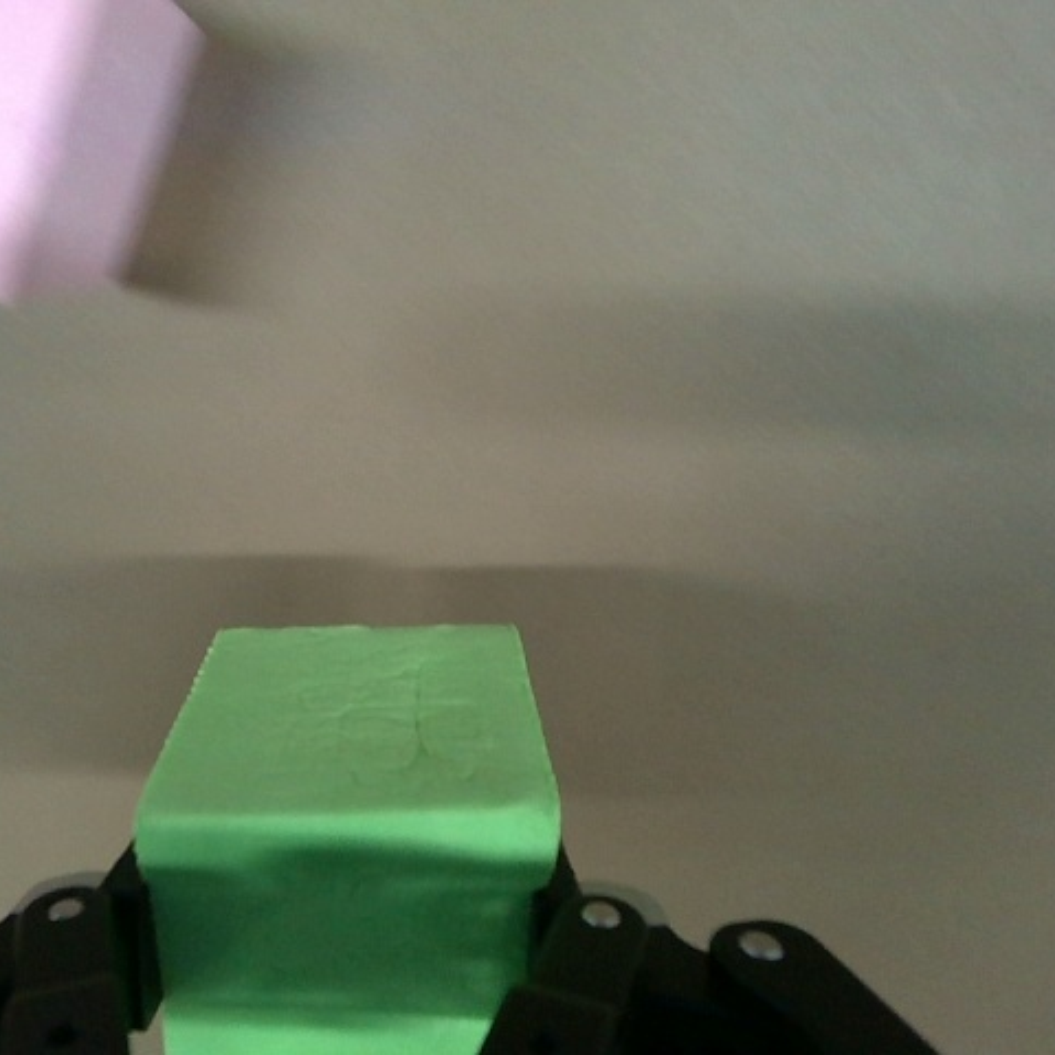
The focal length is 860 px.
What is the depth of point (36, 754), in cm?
25.7
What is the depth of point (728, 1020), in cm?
10.2
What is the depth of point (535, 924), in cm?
12.5
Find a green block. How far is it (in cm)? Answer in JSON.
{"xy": [346, 829], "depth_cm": 11.8}
